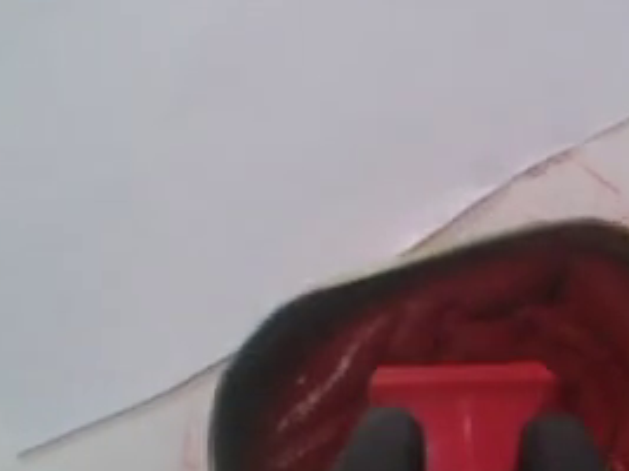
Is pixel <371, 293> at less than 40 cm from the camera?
yes

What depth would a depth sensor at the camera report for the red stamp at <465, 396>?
approx. 12 cm

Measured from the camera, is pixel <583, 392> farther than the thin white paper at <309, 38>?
no

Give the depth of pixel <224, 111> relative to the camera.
approx. 22 cm

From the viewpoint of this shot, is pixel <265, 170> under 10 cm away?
no

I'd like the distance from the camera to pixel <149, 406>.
approx. 20 cm

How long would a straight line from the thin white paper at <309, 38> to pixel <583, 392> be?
approx. 8 cm

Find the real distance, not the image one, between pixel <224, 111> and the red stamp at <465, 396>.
approx. 11 cm

